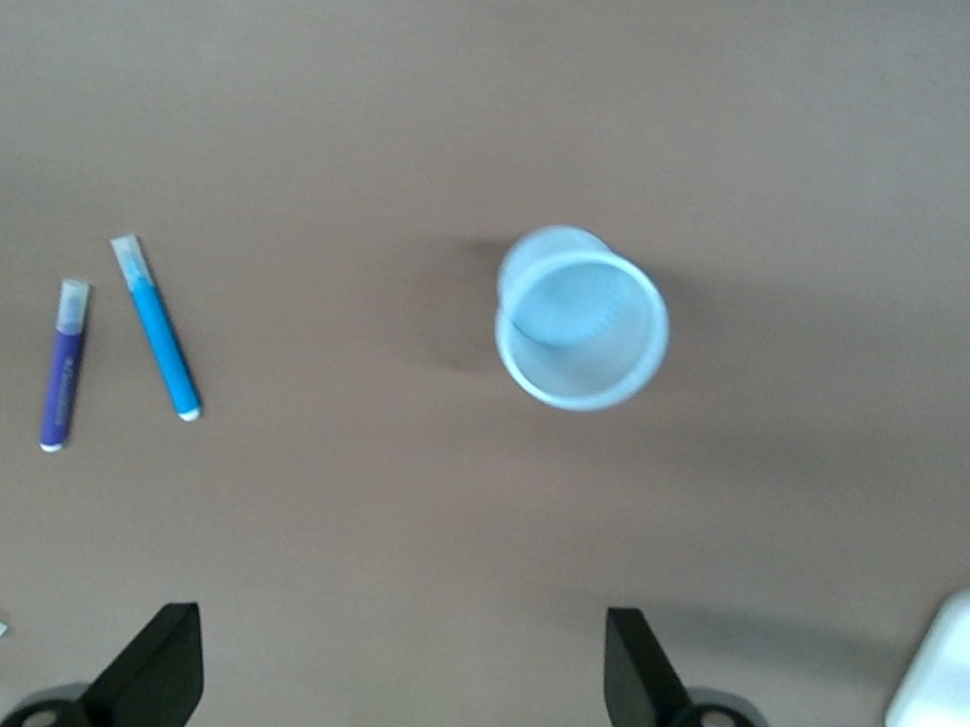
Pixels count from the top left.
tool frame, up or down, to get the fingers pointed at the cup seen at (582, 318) Move up.
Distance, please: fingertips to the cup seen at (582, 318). Close to 33.3 centimetres.
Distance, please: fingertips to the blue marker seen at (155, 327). Close to 37.3 centimetres.
